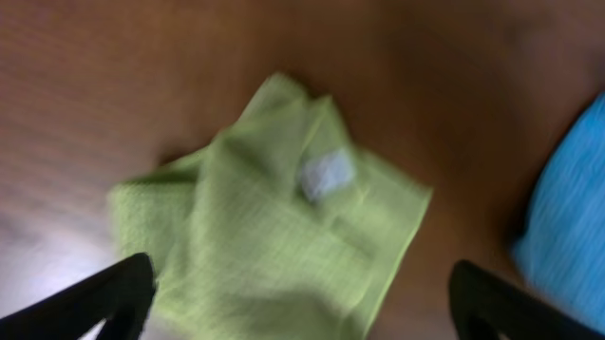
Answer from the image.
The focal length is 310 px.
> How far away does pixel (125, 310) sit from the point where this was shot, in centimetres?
About 8.2 cm.
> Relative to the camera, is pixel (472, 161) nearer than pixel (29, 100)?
No.
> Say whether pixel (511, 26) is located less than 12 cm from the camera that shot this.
No.
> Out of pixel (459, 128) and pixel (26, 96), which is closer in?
Pixel (26, 96).
